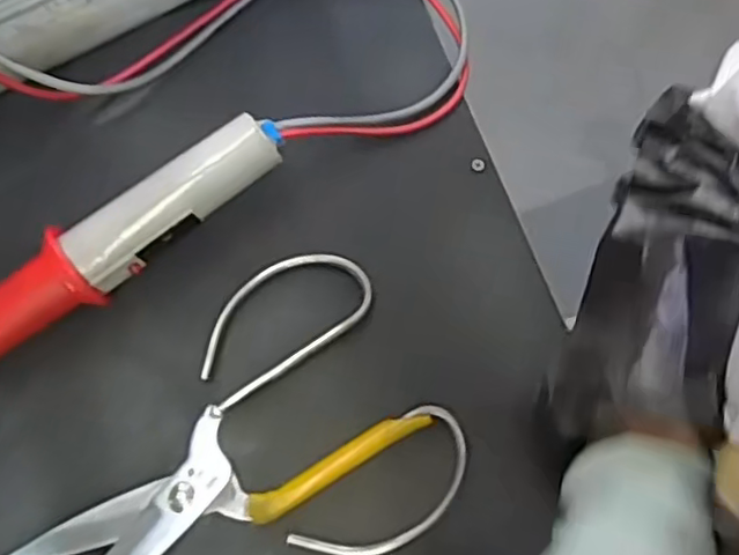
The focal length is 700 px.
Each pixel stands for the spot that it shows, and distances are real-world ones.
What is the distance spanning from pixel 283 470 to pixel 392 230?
0.408ft

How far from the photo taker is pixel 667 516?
24.2 centimetres

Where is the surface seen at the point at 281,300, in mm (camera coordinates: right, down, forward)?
(-43, 10, 355)

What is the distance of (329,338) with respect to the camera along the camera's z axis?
0.344 meters

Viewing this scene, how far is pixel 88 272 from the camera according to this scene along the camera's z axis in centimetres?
32.3

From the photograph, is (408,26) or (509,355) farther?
(408,26)

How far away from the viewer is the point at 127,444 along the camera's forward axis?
1.108 ft

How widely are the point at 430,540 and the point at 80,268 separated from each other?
0.195m

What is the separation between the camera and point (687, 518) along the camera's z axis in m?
0.242

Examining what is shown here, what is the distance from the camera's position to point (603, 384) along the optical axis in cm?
27.4

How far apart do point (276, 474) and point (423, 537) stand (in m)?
0.070

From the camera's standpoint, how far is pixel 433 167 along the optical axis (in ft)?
1.212

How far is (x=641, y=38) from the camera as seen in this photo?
45.65 inches

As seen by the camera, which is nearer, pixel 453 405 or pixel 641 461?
pixel 641 461

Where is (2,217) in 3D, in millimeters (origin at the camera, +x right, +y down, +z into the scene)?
(-187, -32, 366)

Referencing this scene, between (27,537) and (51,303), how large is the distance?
9.9 centimetres

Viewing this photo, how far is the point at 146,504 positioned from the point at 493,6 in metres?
1.076

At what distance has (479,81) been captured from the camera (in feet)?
3.868

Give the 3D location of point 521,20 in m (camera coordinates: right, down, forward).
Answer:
(0.267, -0.452, 1.180)

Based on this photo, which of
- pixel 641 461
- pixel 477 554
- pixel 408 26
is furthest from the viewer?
pixel 408 26

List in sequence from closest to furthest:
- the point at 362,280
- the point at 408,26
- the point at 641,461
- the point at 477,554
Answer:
the point at 641,461 < the point at 477,554 < the point at 362,280 < the point at 408,26

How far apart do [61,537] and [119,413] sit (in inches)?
2.10

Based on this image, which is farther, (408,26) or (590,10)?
(590,10)
